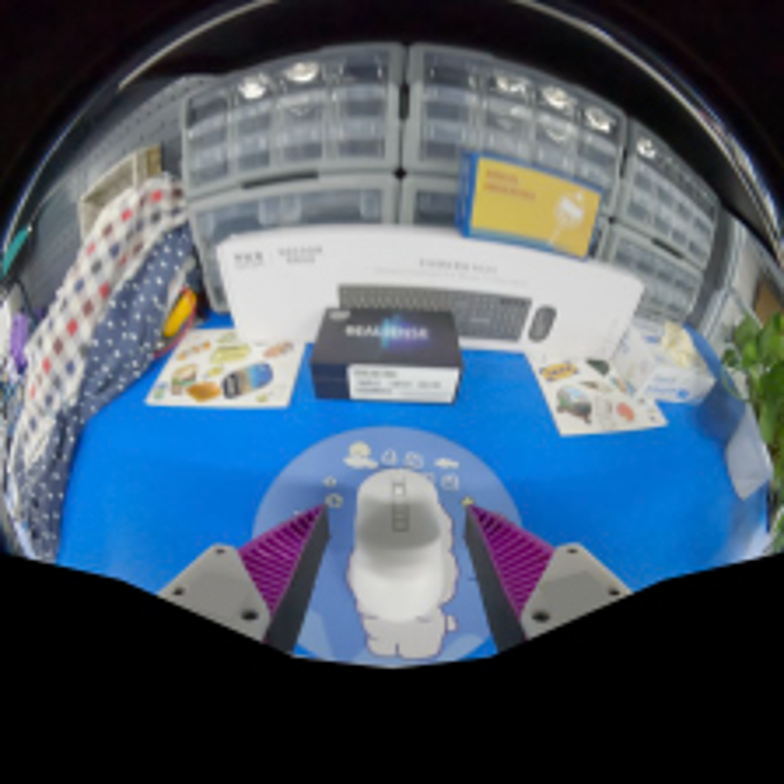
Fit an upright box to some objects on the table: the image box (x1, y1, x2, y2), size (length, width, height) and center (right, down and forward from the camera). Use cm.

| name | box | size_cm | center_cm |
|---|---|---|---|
| black RealSense box | [308, 308, 462, 402] | [14.0, 8.2, 5.5] | [-0.4, -3.5, 31.8] |

